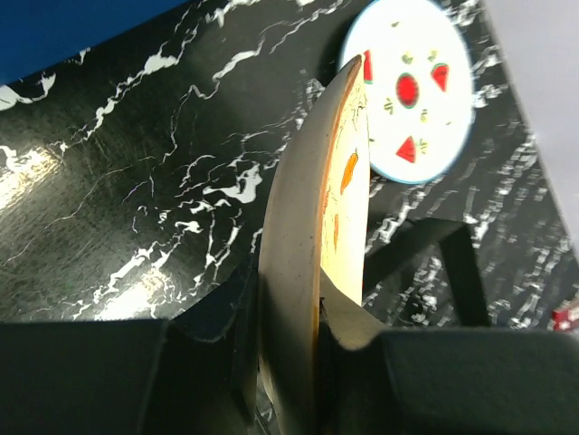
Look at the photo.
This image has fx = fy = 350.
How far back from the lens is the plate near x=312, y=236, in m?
0.092 metres
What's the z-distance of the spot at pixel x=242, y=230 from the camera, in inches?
13.1 inches
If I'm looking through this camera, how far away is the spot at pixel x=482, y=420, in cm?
2.9 centimetres
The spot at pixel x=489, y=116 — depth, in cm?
49.3 centimetres
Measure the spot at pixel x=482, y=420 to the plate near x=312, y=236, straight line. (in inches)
2.6 inches
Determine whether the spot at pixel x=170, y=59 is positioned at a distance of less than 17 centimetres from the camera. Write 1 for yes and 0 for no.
0
